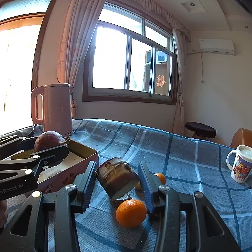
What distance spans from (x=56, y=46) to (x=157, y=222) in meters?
1.379

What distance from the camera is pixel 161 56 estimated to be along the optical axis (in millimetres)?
1889

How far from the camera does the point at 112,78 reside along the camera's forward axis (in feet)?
4.726

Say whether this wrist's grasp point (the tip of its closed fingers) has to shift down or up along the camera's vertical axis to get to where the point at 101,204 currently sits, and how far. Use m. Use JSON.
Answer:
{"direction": "down", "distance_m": 0.096}

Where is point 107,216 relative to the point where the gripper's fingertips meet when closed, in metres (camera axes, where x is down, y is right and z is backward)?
(0.103, -0.019, -0.026)

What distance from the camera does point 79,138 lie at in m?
0.440

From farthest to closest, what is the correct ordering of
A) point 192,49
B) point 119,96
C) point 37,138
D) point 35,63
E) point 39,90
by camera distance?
point 192,49 > point 119,96 > point 35,63 > point 39,90 > point 37,138

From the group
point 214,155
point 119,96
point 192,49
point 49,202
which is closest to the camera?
point 49,202

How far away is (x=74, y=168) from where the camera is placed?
0.213 m

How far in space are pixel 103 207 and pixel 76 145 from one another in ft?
0.677

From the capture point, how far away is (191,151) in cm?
36.4

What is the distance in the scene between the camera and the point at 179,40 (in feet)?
5.629

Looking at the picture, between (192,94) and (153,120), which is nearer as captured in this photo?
(153,120)

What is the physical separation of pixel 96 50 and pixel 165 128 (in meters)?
1.819

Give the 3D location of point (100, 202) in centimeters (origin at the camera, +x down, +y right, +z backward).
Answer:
(13.8, -4.5, -18.1)

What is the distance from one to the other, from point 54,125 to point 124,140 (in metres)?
0.293

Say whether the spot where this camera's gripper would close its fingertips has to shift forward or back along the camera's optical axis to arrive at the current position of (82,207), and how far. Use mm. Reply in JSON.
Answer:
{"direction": "back", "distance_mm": 67}

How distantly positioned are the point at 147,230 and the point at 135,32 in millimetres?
2002

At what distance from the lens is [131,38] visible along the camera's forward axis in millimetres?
1379

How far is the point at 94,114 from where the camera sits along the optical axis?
1308 mm

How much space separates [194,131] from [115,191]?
2.109m

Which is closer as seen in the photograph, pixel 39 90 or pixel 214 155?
pixel 214 155

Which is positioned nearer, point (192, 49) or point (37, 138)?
point (37, 138)

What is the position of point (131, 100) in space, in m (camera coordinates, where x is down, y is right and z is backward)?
(-0.342, 0.071, -1.578)

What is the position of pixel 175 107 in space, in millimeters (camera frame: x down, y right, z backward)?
(-382, 1026, -2299)

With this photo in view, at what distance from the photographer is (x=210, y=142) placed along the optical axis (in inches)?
14.52

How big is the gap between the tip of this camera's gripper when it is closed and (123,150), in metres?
0.267
